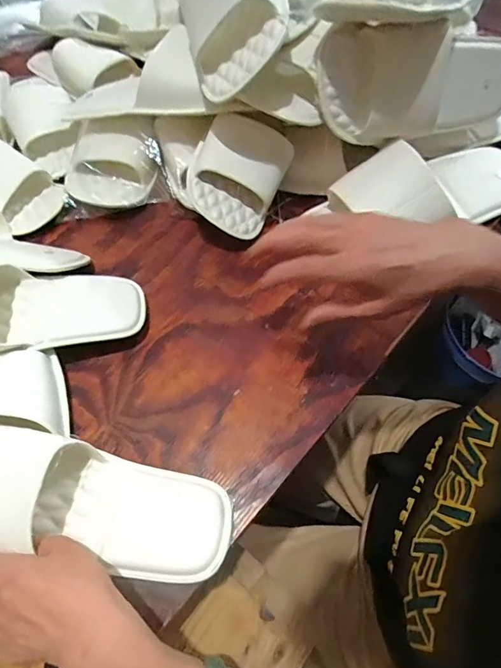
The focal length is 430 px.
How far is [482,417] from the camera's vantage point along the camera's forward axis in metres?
0.298

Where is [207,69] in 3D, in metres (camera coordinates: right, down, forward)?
(-0.045, -0.272, 0.477)

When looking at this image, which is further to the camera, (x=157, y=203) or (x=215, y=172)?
(x=157, y=203)

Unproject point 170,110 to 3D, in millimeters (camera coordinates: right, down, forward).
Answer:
(-88, -243, 501)

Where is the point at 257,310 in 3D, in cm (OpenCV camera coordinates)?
(0.8, -2.2, 46.0)

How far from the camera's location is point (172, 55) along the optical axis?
1.578 ft

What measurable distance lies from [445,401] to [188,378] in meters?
0.366

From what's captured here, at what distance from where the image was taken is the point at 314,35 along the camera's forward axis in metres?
0.445

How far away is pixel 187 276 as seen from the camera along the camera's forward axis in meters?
0.492

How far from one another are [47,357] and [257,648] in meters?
0.326

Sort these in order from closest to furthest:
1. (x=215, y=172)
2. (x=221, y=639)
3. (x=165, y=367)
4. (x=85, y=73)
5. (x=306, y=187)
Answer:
(x=221, y=639) → (x=165, y=367) → (x=215, y=172) → (x=306, y=187) → (x=85, y=73)

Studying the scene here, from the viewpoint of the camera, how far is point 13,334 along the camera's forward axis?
419 millimetres

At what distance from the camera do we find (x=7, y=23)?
769 millimetres

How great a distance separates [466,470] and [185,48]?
0.476 meters

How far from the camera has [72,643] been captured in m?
0.251

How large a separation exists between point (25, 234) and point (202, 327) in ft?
0.855

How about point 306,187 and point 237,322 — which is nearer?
point 237,322

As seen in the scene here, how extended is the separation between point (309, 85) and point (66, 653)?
516 mm

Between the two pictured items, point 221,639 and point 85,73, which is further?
point 85,73

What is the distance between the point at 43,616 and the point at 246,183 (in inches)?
16.79

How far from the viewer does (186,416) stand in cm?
40.2

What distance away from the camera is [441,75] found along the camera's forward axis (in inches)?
17.99

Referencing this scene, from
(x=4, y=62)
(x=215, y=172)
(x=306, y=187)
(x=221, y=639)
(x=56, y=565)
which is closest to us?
(x=56, y=565)
